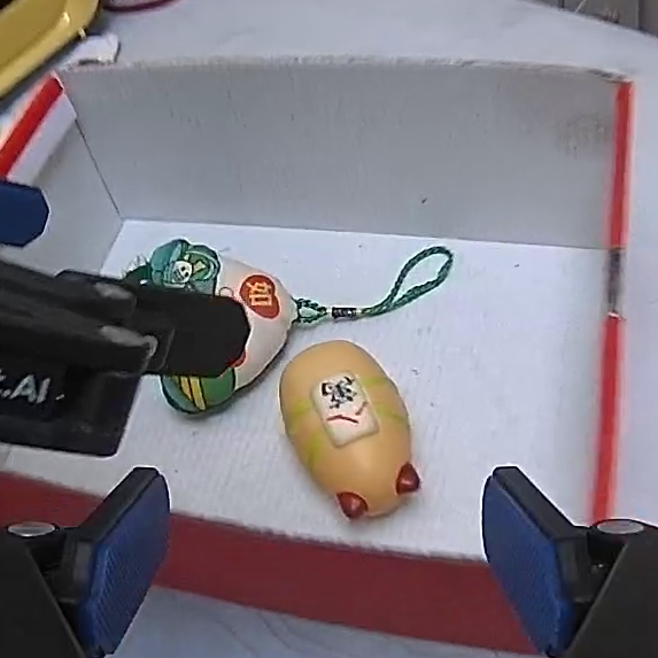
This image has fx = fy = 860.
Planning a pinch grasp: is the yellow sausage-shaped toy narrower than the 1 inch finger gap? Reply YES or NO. NO
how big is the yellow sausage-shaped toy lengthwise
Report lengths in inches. 3.0 inches
